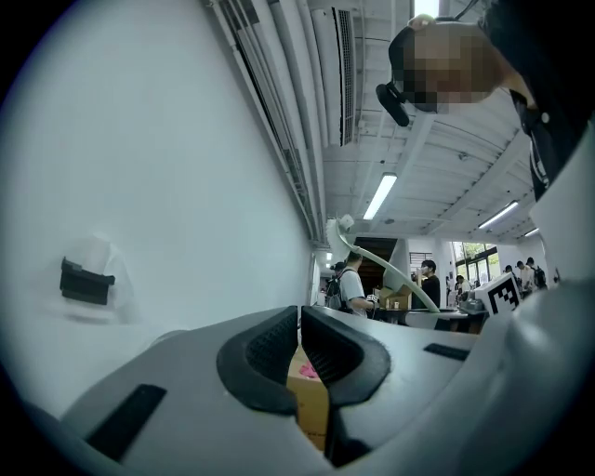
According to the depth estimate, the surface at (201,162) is 65 cm from the camera.
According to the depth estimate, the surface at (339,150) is 174 cm from the camera.
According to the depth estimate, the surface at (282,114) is 113 cm from the camera.
